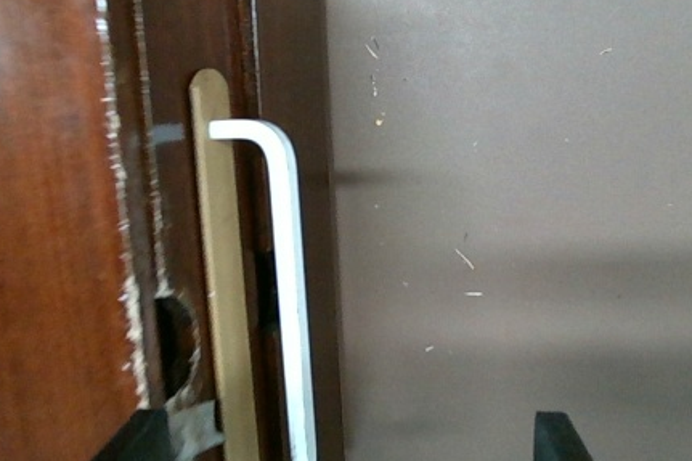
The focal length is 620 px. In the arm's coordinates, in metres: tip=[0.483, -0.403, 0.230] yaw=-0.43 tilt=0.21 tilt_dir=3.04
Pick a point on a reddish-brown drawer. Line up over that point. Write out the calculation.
Reddish-brown drawer: pixel (230, 203)
Where the gripper would land: (450, 232)
Offset right in the picture ≈ -0.072 m
Offset up in the picture ≈ 0.044 m
Picture right, in the arm's axes = (cos(yaw), sin(yaw)) = (cos(-0.43), sin(-0.43)) = (0.909, -0.417)
Picture up, in the arm's axes = (-sin(yaw), cos(yaw)) = (0.417, 0.909)
Move = offset right * picture right + offset up * picture up = -0.072 * (0.909, -0.417) + 0.044 * (0.417, 0.909) = (-0.047, 0.070) m
Goal = tip + move = (0.483, -0.403) + (-0.047, 0.070) = (0.436, -0.333) m
Length of the move = sqrt((-0.047)^2 + 0.070^2) = 0.084 m
Lined up before the move (within 0.02 m)? 0.084 >= 0.02, so no
